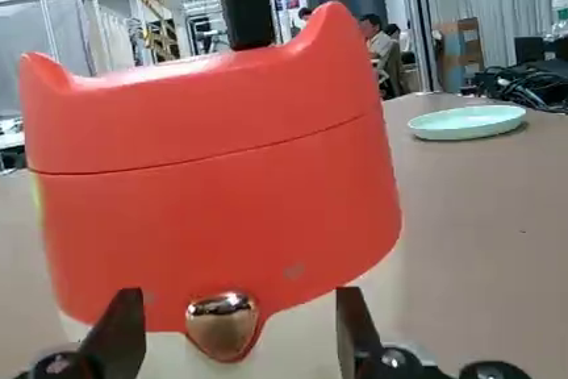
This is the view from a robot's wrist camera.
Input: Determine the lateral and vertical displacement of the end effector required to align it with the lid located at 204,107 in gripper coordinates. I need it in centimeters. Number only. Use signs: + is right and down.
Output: -1.5, -5.7
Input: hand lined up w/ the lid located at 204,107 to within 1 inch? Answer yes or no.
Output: no
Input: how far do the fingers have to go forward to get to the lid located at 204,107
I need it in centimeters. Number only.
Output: 3.0
